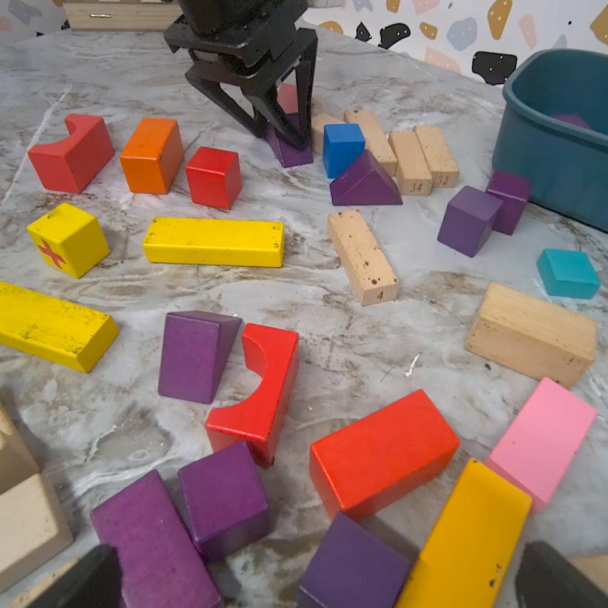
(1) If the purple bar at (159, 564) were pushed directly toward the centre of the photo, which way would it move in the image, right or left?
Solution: right
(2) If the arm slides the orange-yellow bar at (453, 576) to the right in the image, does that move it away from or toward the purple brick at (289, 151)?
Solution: away from
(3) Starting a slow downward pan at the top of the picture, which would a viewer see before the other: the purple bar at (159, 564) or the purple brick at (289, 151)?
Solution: the purple brick
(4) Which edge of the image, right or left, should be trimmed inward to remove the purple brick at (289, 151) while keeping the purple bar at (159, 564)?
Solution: right
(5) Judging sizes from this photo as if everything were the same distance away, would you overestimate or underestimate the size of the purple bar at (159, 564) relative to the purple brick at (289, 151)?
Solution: overestimate
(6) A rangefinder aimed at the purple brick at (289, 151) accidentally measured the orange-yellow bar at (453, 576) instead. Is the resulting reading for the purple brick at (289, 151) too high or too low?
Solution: too low
